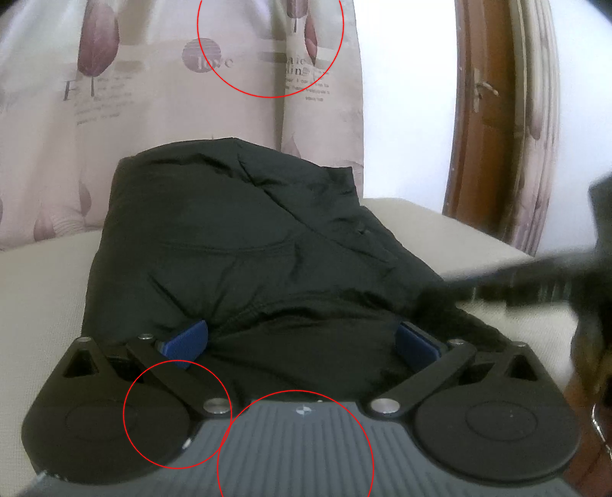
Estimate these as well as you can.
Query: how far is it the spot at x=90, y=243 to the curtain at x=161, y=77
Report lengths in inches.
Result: Roughly 12.3in
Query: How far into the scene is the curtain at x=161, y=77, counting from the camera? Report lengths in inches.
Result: Roughly 14.1in
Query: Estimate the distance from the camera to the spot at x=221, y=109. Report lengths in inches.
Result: Roughly 17.4in
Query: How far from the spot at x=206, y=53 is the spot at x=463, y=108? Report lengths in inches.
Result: Roughly 29.7in
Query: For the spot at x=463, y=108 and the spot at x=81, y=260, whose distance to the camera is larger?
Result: The spot at x=463, y=108
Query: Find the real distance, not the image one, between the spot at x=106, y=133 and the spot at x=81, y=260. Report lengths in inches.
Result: Roughly 8.5in
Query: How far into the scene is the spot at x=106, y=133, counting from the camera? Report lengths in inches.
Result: Roughly 14.1in
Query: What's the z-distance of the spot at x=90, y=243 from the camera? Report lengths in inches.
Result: Roughly 16.1in
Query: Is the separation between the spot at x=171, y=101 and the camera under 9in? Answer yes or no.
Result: No
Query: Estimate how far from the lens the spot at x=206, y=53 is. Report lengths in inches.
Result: Roughly 14.7in
